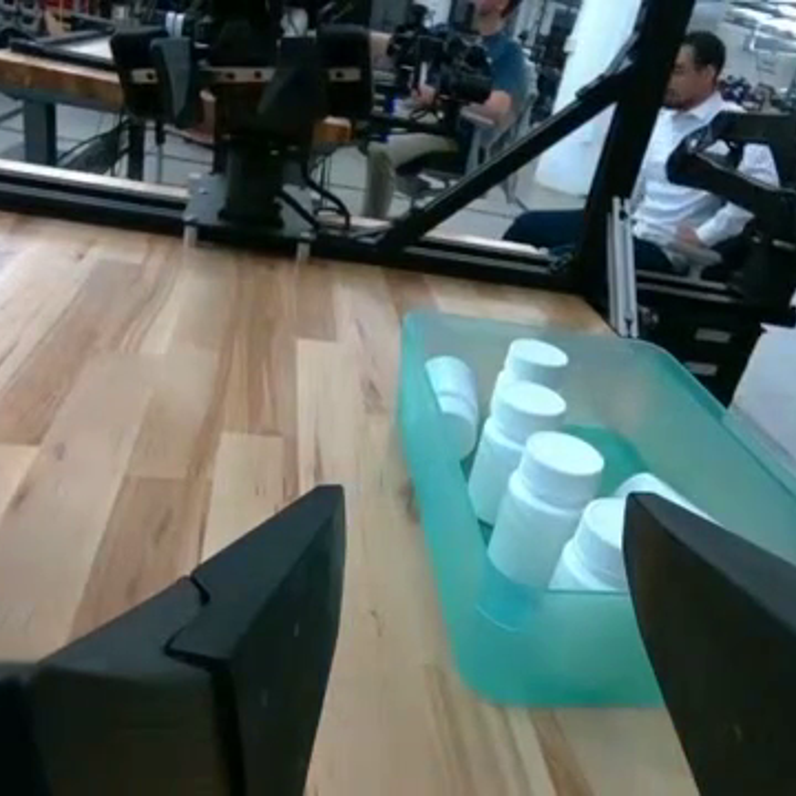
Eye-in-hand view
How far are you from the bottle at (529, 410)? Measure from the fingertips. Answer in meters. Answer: 0.252 meters
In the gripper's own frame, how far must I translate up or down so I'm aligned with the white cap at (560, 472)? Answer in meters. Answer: 0.079 meters down
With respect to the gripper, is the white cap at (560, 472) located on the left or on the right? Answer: right
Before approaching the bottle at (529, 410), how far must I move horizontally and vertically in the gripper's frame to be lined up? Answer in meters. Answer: 0.039 meters right and 0.069 meters down
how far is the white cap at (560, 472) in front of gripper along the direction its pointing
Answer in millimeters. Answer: 188 millimeters
